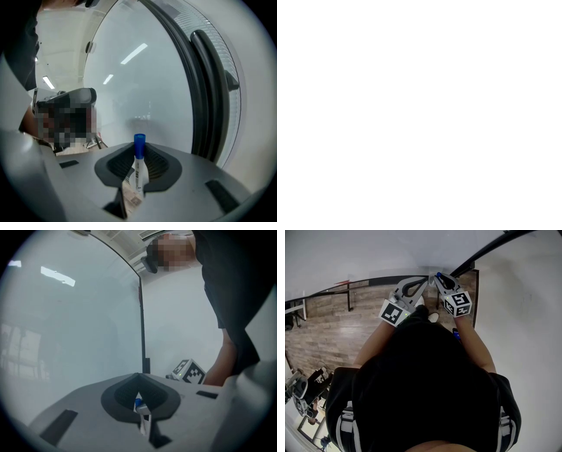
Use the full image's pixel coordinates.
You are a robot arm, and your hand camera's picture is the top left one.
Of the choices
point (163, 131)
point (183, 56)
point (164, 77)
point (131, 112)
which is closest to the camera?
point (183, 56)

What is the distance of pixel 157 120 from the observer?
4.54 inches

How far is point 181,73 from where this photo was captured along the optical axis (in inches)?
2.77

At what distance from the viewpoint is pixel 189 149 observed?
0.081 meters

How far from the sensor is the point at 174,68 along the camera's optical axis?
0.247 feet

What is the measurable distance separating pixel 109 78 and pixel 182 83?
22.7 centimetres

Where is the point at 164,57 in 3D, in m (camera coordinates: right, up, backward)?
(0.038, 0.082, -0.079)

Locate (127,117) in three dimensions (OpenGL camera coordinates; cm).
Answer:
(-3.4, -1.9, -17.9)

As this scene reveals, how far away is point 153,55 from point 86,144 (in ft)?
10.995

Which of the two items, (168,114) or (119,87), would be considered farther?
(119,87)

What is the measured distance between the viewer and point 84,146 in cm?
203.4

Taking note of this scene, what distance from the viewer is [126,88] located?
155 mm

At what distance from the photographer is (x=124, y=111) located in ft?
0.597

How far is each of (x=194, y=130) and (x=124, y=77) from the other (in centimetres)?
17.8

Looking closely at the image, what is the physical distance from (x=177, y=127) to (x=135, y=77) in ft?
0.401

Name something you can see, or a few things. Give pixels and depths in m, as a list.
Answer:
- whiteboard marker (138, 167): 0.101 m

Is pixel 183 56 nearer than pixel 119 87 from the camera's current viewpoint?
Yes

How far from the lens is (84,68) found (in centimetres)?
63.2
